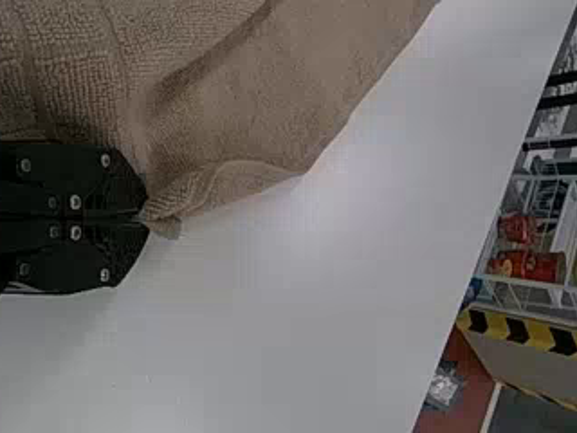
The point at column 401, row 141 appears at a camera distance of 0.38 metres.
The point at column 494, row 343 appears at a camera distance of 2.14 metres.
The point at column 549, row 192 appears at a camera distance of 2.21 metres.
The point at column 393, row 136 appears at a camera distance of 0.37 metres.
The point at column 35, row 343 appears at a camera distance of 0.19 metres.
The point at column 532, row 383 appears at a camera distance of 2.28 metres.
